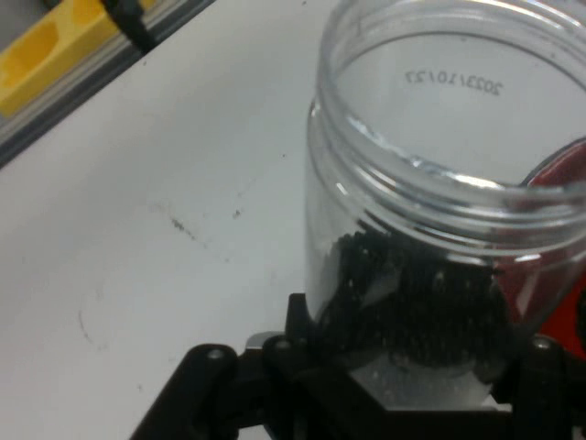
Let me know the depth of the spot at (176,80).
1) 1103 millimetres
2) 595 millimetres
2
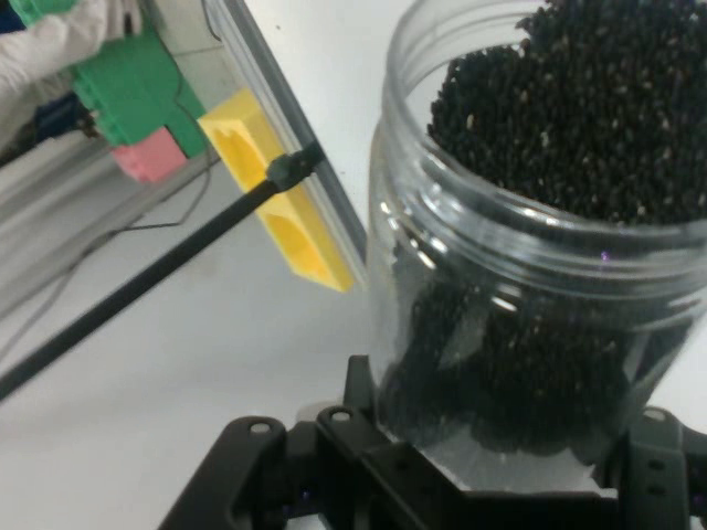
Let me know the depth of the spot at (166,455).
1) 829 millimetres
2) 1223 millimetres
2
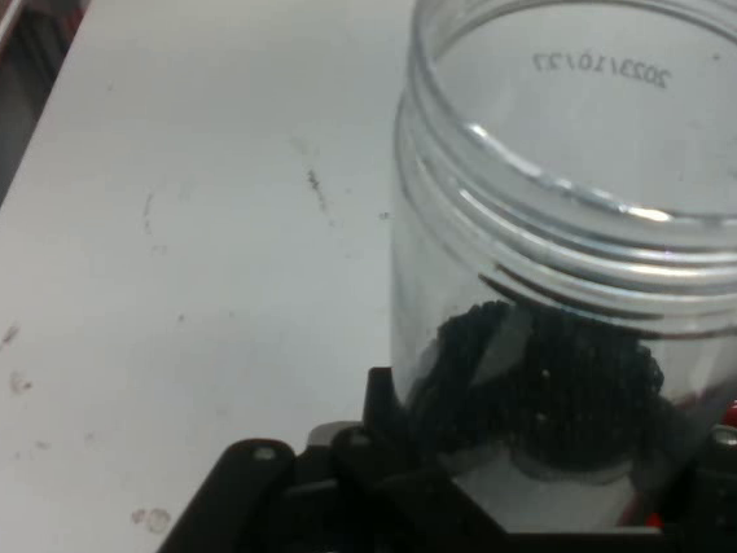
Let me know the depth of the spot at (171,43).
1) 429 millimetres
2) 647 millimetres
2
